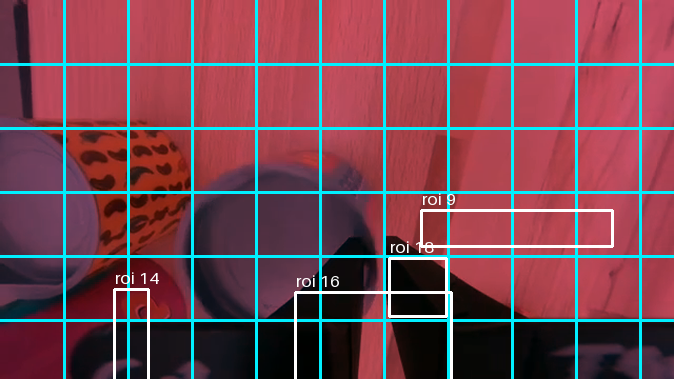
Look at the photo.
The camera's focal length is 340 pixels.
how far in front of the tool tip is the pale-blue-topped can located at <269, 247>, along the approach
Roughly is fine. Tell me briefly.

Around 10 millimeters to go.

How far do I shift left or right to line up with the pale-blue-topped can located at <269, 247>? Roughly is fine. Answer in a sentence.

It's 35 millimeters left.

